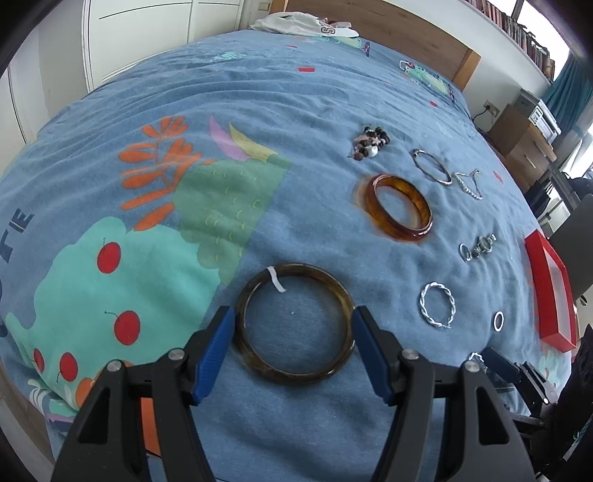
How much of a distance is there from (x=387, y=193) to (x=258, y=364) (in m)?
0.190

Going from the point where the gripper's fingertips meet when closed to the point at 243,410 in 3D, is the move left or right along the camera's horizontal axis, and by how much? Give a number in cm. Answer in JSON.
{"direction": "left", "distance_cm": 2.6}

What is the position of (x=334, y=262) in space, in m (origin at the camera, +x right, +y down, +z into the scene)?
(0.028, 0.009, 0.155)

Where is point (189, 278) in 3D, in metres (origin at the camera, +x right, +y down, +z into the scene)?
(-0.064, 0.018, 0.129)

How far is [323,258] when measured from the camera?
15.5cm

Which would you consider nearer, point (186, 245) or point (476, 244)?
point (186, 245)

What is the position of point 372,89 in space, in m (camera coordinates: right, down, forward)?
(0.171, -0.345, 0.383)

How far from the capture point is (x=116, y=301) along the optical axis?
11.1 cm

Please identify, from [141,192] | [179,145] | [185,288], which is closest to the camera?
[185,288]

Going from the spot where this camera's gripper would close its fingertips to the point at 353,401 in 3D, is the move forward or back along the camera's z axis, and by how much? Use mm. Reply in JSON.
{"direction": "back", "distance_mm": 21}

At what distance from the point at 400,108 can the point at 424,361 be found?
471 mm

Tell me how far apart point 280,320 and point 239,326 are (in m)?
0.025

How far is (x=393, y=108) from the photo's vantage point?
0.342 metres

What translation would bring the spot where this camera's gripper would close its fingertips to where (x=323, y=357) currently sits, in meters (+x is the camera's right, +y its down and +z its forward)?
(0.018, 0.029, -0.008)

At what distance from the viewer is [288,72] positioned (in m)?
0.311

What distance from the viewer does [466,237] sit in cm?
20.3

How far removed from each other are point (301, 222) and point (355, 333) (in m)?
0.087

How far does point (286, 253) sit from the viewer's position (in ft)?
0.493

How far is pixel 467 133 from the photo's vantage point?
534 millimetres

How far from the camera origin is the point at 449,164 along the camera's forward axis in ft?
0.921

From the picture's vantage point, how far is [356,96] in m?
0.316

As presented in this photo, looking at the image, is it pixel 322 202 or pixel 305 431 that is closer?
pixel 305 431

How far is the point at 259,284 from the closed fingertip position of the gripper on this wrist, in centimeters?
2.5

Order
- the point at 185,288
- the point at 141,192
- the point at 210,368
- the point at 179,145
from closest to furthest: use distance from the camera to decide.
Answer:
1. the point at 210,368
2. the point at 185,288
3. the point at 141,192
4. the point at 179,145

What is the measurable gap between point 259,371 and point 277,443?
0.147 ft

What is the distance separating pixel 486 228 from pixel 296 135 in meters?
0.270
